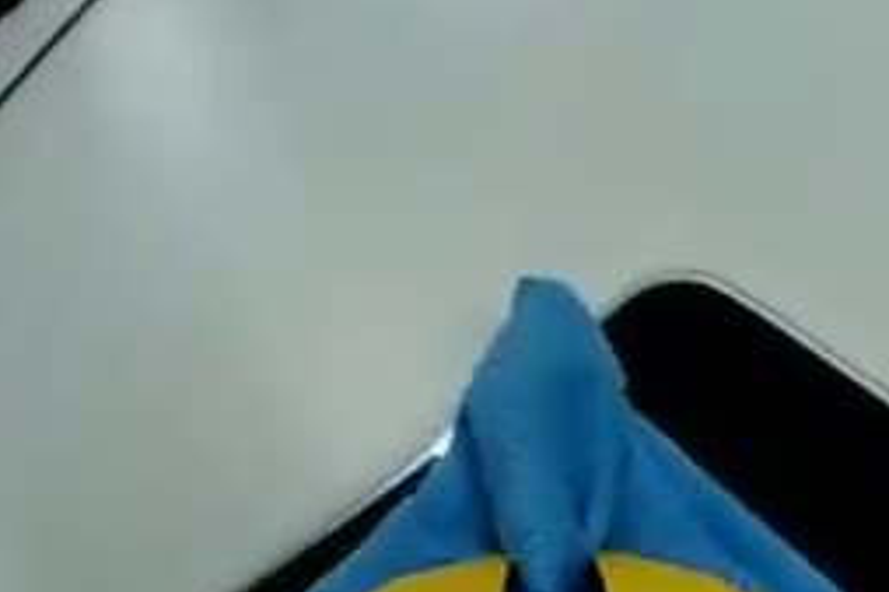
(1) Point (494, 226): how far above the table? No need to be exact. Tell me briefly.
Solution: Point (494, 226) is 0cm above the table.
